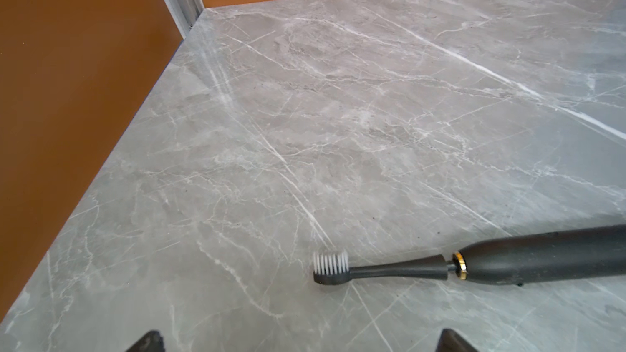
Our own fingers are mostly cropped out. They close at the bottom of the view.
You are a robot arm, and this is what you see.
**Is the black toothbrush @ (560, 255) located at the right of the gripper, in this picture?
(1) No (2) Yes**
(2) Yes

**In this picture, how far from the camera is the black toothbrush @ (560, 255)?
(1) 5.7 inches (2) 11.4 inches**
(1) 5.7 inches

